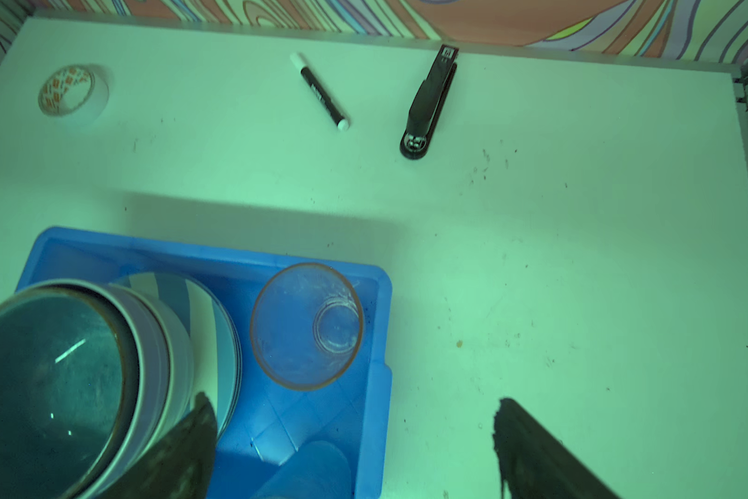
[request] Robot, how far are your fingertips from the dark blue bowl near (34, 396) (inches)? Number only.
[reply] 13.0
